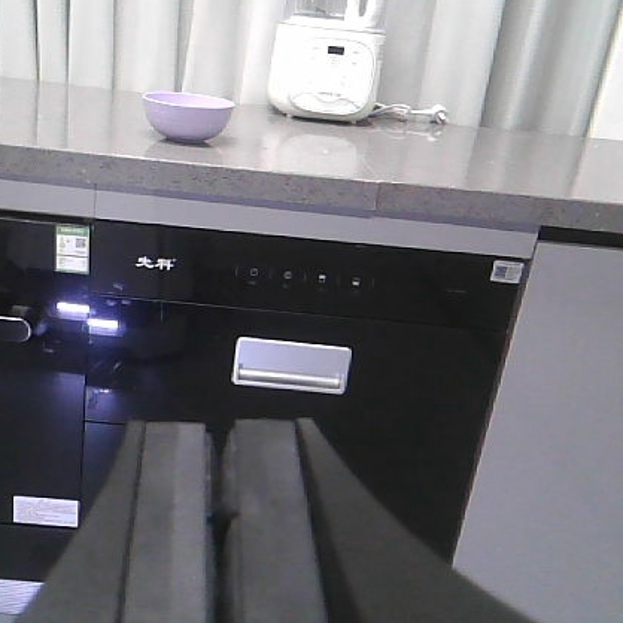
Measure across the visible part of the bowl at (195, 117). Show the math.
Physical span ≈ 11.4 cm
Edge pixels: (146, 114), (227, 120)
Span in pixels = √((227 − 146)² + (120 − 114)²) = 81 px
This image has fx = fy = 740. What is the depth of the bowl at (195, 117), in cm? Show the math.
Distance = focal length × physical span ÷ span in pixels = 740 × 11.4 ÷ 81 = 104.1 cm
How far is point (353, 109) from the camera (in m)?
1.37
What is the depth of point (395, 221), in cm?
98.4
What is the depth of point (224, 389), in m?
1.07
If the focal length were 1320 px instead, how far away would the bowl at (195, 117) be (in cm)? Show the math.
Distance = focal length × physical span ÷ span in pixels = 1320 × 11.4 ÷ 81 = 185.8 cm
